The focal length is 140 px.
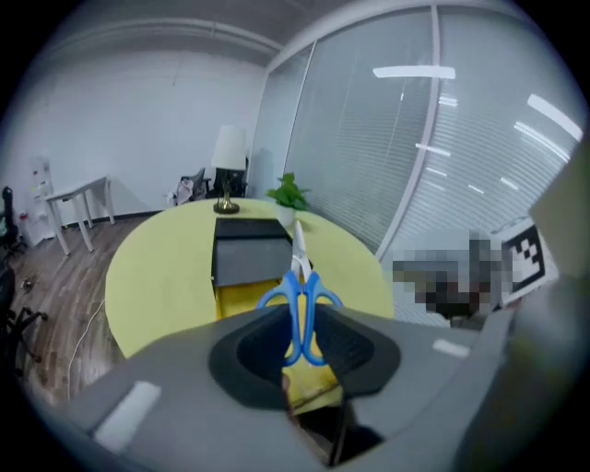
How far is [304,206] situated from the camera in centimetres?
59.7

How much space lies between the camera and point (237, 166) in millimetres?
538

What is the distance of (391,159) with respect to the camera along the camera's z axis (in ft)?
1.866

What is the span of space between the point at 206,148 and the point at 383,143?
7.735ft

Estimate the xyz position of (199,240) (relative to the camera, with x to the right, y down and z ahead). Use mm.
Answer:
(-318, 15, 400)

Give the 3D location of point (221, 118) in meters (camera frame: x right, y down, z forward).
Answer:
(-1.154, -1.801, 1.603)

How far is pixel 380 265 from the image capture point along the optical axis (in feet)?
1.737

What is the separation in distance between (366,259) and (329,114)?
1004 mm

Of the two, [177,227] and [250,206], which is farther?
[250,206]

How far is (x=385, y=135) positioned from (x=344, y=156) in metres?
0.277

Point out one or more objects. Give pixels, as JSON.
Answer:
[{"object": "scissors", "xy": [300, 295]}]

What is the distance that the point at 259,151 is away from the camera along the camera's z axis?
1.751 m

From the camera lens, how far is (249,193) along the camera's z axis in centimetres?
220.0

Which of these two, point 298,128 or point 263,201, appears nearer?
point 263,201

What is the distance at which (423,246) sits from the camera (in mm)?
504

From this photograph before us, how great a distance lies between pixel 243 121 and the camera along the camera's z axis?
1.783 metres

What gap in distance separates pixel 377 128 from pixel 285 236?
30.35 inches

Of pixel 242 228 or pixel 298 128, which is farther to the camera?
pixel 298 128
